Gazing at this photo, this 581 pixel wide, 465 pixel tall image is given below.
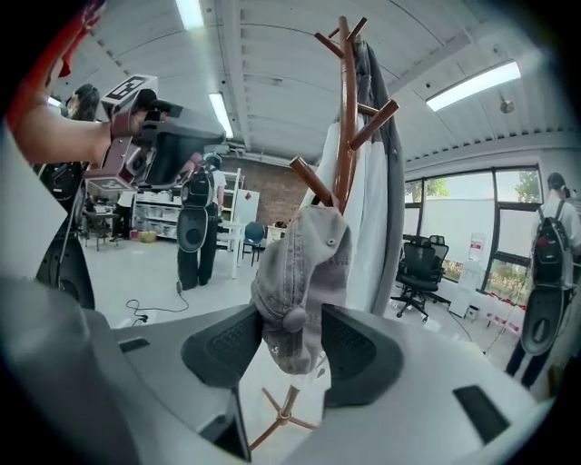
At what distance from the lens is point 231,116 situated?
210.7 cm

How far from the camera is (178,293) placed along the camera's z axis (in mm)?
1254

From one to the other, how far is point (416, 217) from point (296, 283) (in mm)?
4037

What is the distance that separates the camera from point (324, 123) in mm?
2206

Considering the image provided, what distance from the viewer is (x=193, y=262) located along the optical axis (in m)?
1.448

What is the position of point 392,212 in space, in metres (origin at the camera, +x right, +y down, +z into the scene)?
(0.199, -0.043, 0.230)

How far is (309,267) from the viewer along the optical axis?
91 mm

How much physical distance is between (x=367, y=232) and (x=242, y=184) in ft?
12.793

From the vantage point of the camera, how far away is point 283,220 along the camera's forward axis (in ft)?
13.051

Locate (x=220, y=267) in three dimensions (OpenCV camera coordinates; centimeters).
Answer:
(-131.8, 62.7, 235.1)

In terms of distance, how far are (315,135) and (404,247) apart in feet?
9.313

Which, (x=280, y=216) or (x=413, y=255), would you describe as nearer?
(x=413, y=255)

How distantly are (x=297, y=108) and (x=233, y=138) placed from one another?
1.822 metres

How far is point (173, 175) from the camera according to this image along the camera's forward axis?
5.60 inches

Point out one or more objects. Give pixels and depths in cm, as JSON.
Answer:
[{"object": "rack", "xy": [345, 119], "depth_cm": 17.2}, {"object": "cap", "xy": [300, 272], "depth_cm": 9.0}, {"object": "coat", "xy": [387, 199], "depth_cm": 23.5}]

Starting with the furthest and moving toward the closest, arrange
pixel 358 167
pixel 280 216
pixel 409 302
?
1. pixel 280 216
2. pixel 409 302
3. pixel 358 167

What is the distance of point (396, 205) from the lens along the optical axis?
0.227 m

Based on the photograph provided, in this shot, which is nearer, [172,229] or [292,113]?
[292,113]
